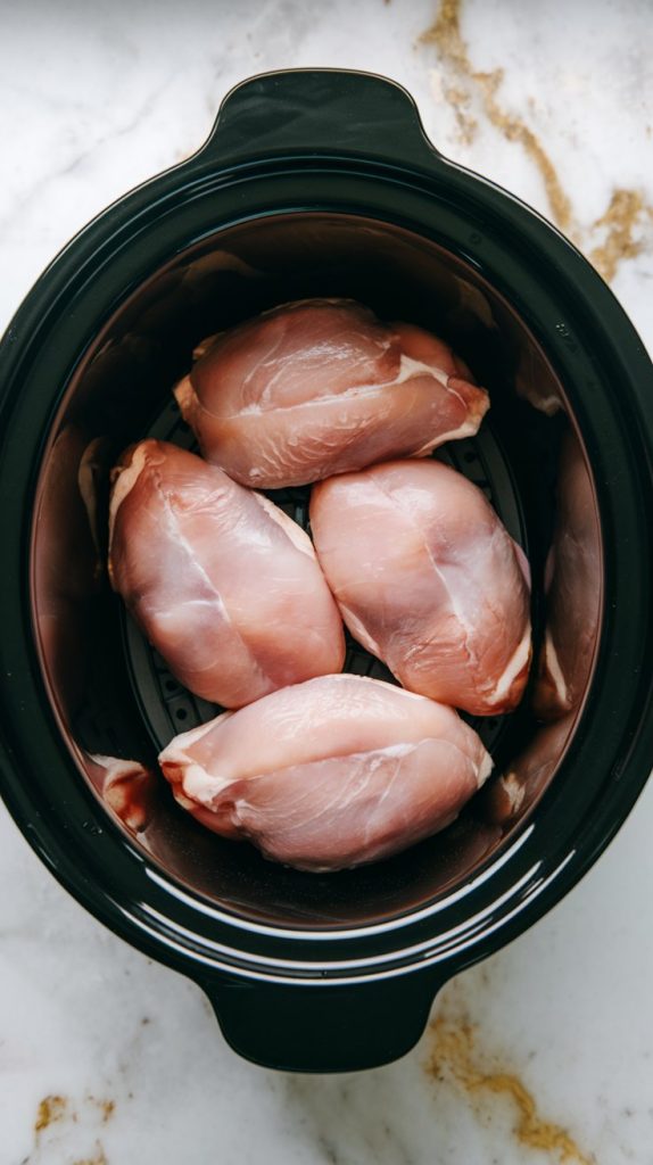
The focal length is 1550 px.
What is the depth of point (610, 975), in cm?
75.5
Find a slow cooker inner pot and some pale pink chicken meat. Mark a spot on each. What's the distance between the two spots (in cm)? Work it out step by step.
Slow cooker inner pot: at (142, 685), depth: about 74.2 cm
Pale pink chicken meat: at (330, 773), depth: about 68.1 cm
Offset across the image: about 9.6 cm
Depth offset = 74.2 - 68.1 = 6.1 cm
Total distance = sqrt(offset across the image^2 + depth offset^2) = sqrt(9.6^2 + 6.1^2) = 11.4 cm
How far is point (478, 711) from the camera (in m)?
0.72
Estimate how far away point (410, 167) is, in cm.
61.9
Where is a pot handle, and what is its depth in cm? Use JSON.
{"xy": [320, 117], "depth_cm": 61.7}
